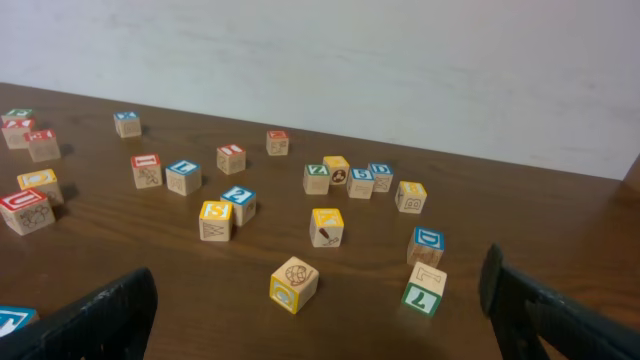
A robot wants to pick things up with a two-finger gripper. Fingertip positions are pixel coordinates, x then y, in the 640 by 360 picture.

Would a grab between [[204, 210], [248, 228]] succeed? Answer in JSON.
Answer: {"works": true}

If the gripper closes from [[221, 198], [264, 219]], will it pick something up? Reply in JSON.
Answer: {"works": true}

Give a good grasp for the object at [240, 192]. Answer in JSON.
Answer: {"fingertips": [[193, 211], [265, 222]]}

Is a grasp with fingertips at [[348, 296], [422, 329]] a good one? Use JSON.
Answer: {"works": false, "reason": "misses"}

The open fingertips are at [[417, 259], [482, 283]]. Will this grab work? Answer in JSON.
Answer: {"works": false, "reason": "misses"}

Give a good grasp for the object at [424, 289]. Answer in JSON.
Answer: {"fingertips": [[395, 282], [447, 307]]}

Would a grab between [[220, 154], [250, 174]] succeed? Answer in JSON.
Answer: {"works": true}

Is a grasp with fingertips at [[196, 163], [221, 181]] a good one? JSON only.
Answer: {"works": false, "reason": "misses"}

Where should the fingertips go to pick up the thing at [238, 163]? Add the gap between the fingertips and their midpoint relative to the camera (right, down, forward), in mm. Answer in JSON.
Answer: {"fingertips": [[210, 164], [252, 164]], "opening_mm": 59, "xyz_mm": [-121, -20, 459]}

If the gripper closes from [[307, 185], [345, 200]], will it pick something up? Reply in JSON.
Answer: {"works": false, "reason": "finger_hits_object"}

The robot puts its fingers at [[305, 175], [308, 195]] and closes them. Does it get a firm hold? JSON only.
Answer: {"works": true}

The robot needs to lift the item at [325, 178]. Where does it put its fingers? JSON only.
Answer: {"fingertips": [[299, 176], [331, 195]]}

